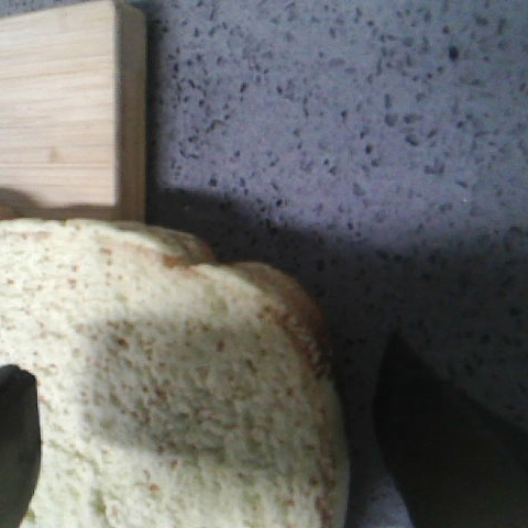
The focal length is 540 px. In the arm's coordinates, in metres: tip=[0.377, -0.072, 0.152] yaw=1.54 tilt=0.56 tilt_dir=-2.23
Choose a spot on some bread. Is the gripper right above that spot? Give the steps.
Bread: pixel (189, 406)
Spot straight below the gripper: (226, 387)
Gap right in the image ≈ -0.010 m
Gap up in the image ≈ -0.005 m
Image right, in the arm's axes = (cos(yaw), sin(yaw)) = (cos(1.54), sin(1.54)) = (0.031, 1.000)
Image up, in the arm's axes = (-sin(yaw), cos(yaw)) = (-1.000, 0.031)
Move = gap right × image right + gap up × image up = -0.010 × (0.031, 1.000) + (-0.005) × (-1.000, 0.031) = (0.005, -0.010) m
New position = tip + move = (0.377, -0.072) + (0.005, -0.010) = (0.382, -0.082) m
Distance to move = √(0.005² + (-0.010)²) = 0.011 m
Lined up (within 0.02 m)? 0.011 < 0.02, so yes
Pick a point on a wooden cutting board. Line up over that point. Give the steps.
Wooden cutting board: pixel (18, 110)
Spot straight below the gripper: (226, 387)
Gap right in the image ≈ -0.074 m
Gap up in the image ≈ 0.075 m
Image right, in the arm's axes = (cos(yaw), sin(yaw)) = (cos(1.54), sin(1.54)) = (0.031, 1.000)
Image up, in the arm's axes = (-sin(yaw), cos(yaw)) = (-1.000, 0.031)
Move = gap right × image right + gap up × image up = -0.074 × (0.031, 1.000) + 0.075 × (-1.000, 0.031) = (-0.077, -0.072) m
New position = tip + move = (0.377, -0.072) + (-0.077, -0.072) = (0.300, -0.144) m
Distance to move = √((-0.077)² + (-0.072)²) = 0.105 m
Lined up already (within 0.02 m)? 0.105 ≥ 0.02, so no
